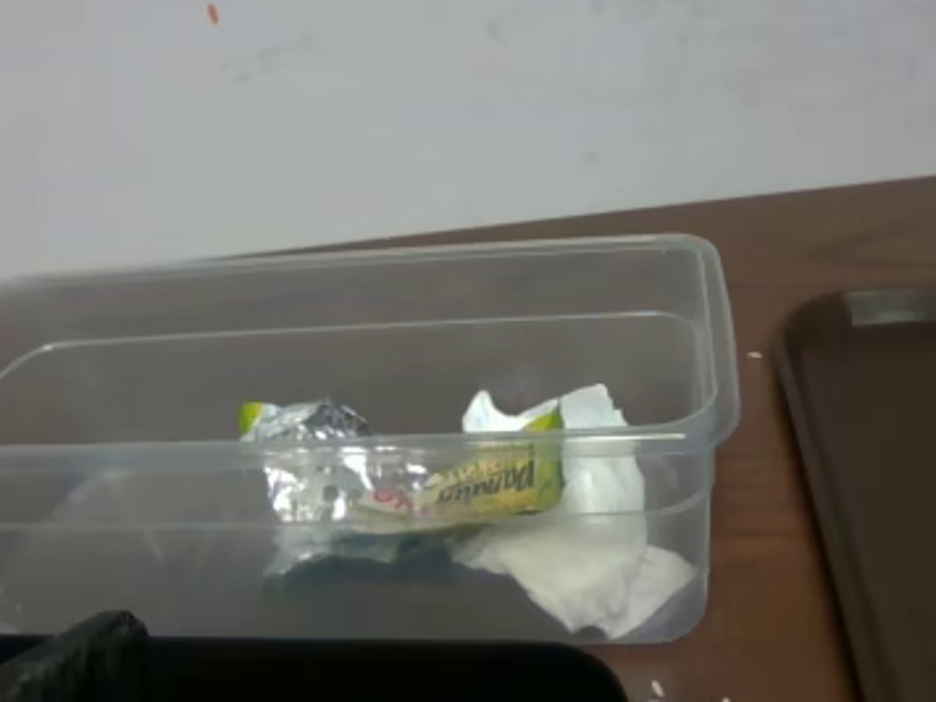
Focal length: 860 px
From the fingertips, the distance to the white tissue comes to 18.4 centimeters.
